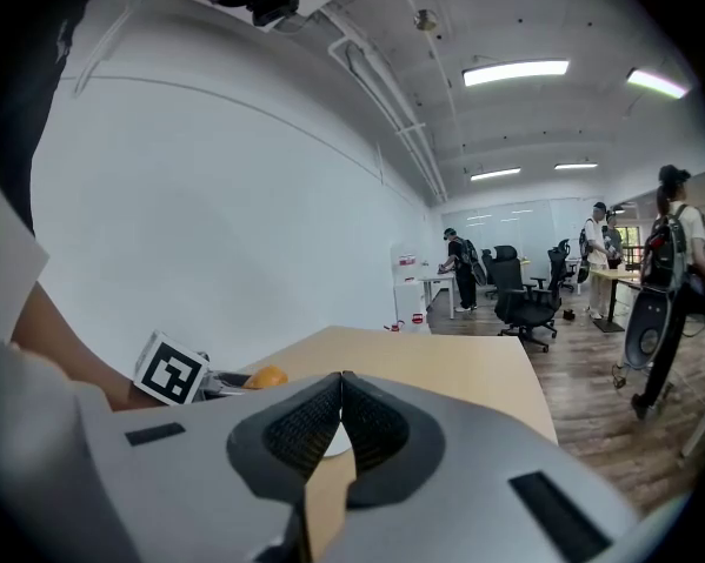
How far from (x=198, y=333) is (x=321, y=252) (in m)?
0.771

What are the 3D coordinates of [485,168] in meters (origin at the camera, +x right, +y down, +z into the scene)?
(3.259, -2.749, 3.345)

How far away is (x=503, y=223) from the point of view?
345.0cm

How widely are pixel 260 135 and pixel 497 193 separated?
16.508ft

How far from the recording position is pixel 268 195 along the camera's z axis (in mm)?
769

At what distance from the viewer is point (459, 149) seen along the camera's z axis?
3.178 metres

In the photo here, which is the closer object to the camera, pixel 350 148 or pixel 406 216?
pixel 350 148

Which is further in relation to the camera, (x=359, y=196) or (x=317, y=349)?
(x=359, y=196)

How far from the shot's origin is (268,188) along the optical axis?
0.769 m

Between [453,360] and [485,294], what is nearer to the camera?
[453,360]

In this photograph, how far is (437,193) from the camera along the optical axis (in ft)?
11.777

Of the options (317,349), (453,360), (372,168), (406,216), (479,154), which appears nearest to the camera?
(453,360)

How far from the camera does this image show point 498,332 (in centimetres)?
191.9

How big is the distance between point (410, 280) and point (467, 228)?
324.7 cm

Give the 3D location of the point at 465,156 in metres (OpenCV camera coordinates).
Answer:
(2.670, -2.922, 3.289)

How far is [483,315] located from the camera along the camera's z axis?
2.569 meters

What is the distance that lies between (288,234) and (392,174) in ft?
6.836

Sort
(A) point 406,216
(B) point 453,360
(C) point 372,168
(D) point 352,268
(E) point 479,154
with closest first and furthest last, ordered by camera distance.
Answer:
(B) point 453,360, (D) point 352,268, (C) point 372,168, (A) point 406,216, (E) point 479,154

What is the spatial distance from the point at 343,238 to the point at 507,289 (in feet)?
5.181

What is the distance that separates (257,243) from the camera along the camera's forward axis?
0.721 meters

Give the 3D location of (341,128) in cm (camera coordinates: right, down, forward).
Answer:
(-8.5, -139.4, 132.4)

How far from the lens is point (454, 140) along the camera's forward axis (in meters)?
2.893

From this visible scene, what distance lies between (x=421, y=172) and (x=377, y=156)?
129.6 cm
